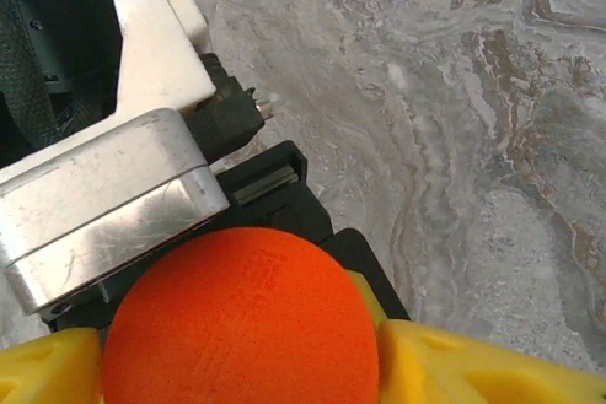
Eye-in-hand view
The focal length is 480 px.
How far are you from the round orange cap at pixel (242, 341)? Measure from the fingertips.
Around 11 mm.
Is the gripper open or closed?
The gripper's yellow fingers are closed around an object, held apart by it.
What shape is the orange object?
The orange object looks round.
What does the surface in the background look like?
It is a grey, marble-like surface with brownish veins.
